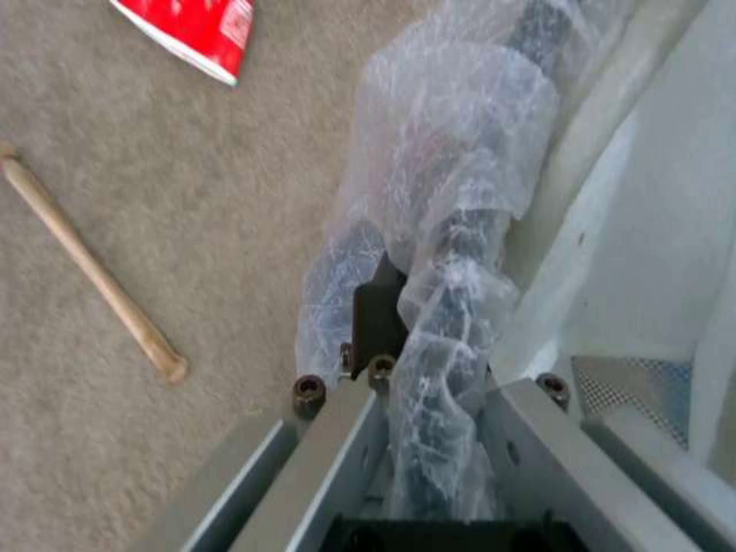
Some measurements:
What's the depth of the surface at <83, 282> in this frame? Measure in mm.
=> ~353 mm
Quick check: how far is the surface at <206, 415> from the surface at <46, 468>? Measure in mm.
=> ~138 mm
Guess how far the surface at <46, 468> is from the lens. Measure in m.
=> ~0.322 m
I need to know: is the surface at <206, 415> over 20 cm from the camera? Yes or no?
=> yes
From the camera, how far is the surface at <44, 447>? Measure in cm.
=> ~32.5 cm
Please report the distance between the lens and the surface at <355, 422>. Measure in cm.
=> ~8.6 cm
